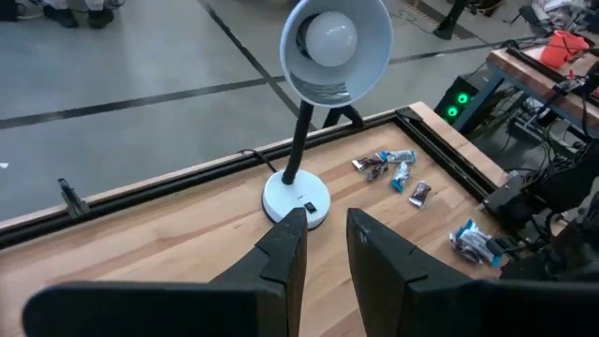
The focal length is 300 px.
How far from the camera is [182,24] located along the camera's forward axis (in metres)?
2.676

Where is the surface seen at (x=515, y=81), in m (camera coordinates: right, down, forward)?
(1.091, -0.455, 1.531)

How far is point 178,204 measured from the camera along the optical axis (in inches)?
20.41

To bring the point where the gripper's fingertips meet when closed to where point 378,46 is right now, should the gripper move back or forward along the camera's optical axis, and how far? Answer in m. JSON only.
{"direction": "forward", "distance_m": 0.244}

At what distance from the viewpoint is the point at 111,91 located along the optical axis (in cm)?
190.0

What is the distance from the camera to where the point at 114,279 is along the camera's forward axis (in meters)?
0.419

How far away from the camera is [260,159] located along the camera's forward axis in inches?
24.31

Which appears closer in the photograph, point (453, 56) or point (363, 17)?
point (363, 17)

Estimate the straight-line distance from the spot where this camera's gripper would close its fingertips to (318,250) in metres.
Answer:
0.437

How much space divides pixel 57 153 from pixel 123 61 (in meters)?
0.923

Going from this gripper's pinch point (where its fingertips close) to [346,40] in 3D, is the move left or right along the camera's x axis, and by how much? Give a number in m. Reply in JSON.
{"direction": "right", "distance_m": 0.041}

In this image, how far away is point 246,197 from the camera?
0.564 m

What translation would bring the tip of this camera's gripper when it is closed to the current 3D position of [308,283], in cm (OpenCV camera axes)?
(0.1, 16.1, 37.5)

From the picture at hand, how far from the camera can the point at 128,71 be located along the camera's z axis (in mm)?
2074

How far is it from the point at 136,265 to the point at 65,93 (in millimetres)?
1897

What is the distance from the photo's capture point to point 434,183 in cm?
72.2

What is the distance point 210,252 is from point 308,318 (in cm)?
18.2

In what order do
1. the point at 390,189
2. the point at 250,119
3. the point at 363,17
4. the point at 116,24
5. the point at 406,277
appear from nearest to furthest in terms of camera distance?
the point at 406,277
the point at 363,17
the point at 390,189
the point at 250,119
the point at 116,24

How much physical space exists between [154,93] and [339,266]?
1.916 meters

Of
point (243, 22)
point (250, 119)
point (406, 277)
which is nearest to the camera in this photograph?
point (406, 277)

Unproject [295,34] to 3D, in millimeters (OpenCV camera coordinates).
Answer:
(-7, -159, 351)

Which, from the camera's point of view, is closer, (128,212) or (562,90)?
(128,212)

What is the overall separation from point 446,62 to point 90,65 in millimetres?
3664

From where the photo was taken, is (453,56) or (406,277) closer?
(406,277)

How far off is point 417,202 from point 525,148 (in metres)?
2.430

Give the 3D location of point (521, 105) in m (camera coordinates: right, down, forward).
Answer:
(1.928, -0.575, 2.625)

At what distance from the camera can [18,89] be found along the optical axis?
5.669 ft
